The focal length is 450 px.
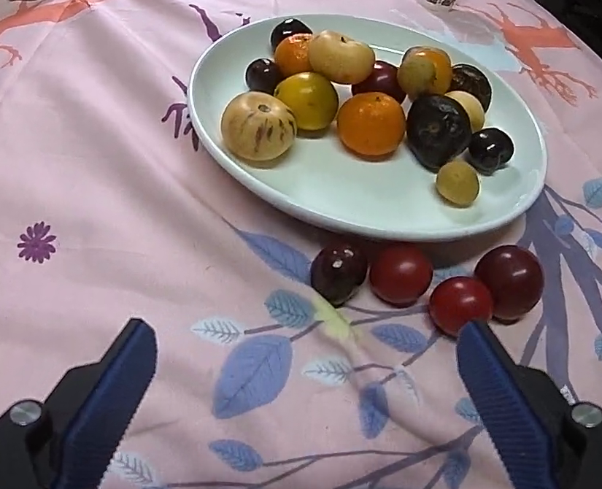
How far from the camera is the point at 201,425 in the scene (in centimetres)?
17.8

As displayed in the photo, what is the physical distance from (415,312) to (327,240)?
62 mm

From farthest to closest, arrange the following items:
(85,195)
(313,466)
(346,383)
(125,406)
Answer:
1. (85,195)
2. (346,383)
3. (313,466)
4. (125,406)

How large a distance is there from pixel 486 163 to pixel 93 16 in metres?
0.39

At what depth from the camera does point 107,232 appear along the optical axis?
0.770 feet

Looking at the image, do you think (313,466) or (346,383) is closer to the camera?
(313,466)

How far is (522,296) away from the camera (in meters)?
0.21

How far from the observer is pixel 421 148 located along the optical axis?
28.3 centimetres

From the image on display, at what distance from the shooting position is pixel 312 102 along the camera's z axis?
274mm

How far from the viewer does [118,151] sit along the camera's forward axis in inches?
10.66

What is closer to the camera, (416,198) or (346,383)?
(346,383)

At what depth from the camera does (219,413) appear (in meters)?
0.18

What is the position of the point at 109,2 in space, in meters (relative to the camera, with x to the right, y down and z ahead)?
(-0.218, -0.266, 0.417)

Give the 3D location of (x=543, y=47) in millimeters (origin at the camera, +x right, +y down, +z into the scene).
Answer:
(298, -233, 450)

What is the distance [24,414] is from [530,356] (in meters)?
0.23

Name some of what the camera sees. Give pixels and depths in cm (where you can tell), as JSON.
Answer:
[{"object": "white oval plate", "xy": [364, 217]}, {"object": "striped melon", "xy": [258, 126], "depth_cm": 24.7}]

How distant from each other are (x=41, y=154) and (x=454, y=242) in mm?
274

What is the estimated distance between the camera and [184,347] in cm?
20.1
